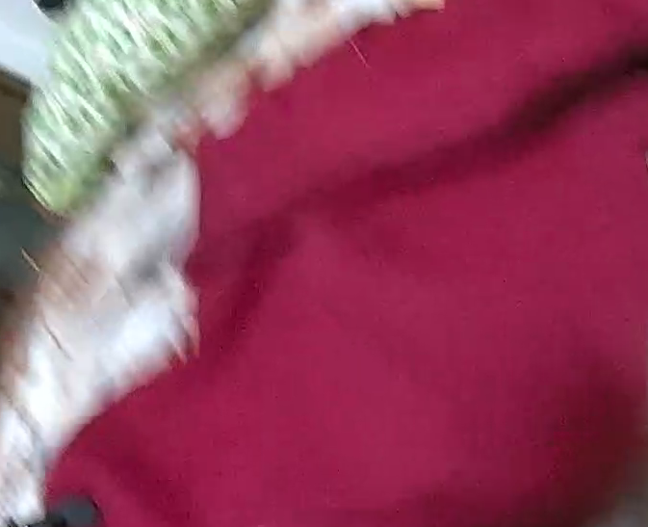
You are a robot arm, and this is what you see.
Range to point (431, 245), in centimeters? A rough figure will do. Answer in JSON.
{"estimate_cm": 27}
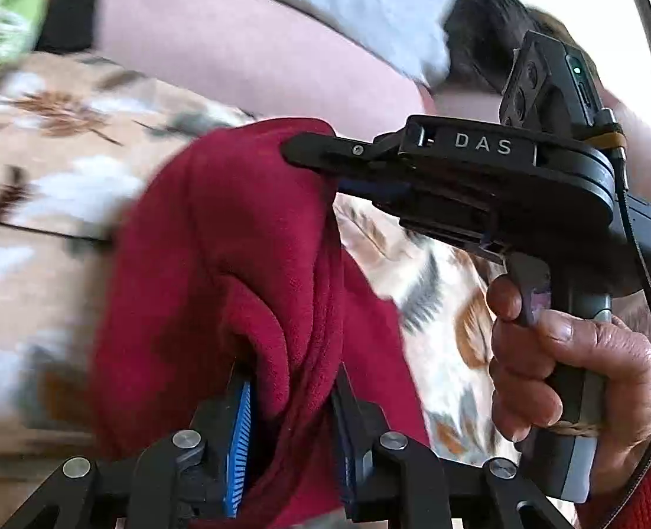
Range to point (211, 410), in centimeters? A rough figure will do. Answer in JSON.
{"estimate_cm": 9}
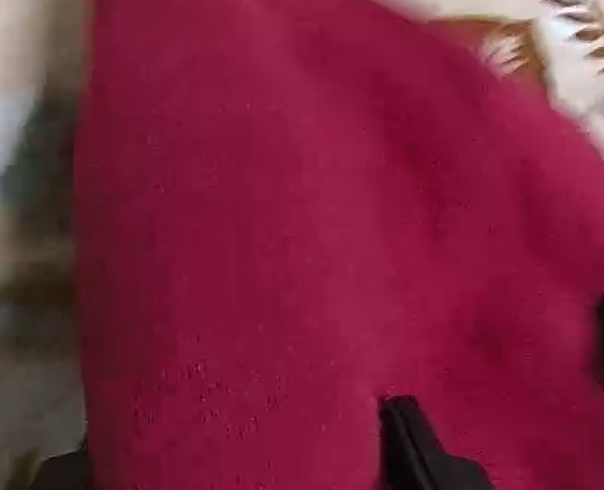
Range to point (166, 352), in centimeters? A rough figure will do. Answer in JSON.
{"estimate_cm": 10}
